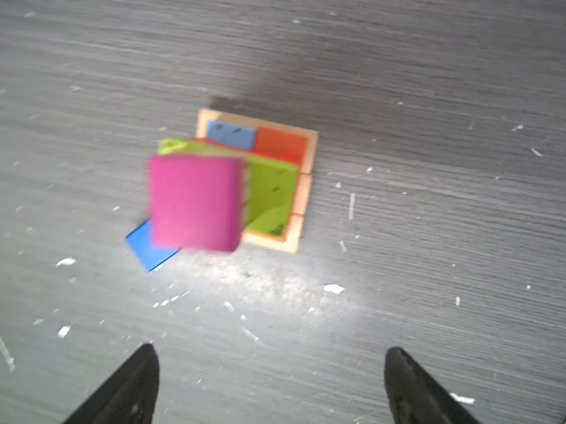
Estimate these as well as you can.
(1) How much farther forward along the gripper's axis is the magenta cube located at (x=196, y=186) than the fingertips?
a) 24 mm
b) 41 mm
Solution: a) 24 mm
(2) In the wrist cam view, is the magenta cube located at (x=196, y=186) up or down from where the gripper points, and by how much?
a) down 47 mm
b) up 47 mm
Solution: b) up 47 mm
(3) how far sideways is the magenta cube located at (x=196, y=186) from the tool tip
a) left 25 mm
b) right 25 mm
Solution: a) left 25 mm
